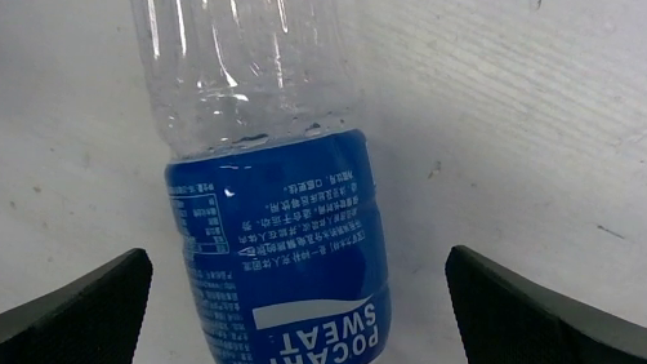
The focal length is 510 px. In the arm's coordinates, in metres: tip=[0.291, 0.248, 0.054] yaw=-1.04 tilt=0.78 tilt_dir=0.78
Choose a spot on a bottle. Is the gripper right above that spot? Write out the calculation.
Bottle: at (274, 257)
Spot straight below the gripper: (298, 248)
Gap right in the image ≈ -0.003 m
Gap up in the image ≈ 0.001 m
Image right, in the arm's axes = (cos(yaw), sin(yaw)) = (cos(-1.04), sin(-1.04)) = (0.506, -0.862)
Image up, in the arm's axes = (-sin(yaw), cos(yaw)) = (0.862, 0.506)
Move = gap right · image right + gap up · image up = -0.003 · (0.506, -0.862) + 0.001 · (0.862, 0.506) = (-0.001, 0.003) m
New position = tip + move = (0.291, 0.248) + (-0.001, 0.003) = (0.290, 0.251) m
Distance to move = √((-0.001)² + 0.003²) = 0.003 m
Lined up (within 0.02 m)? 0.003 < 0.02, so yes
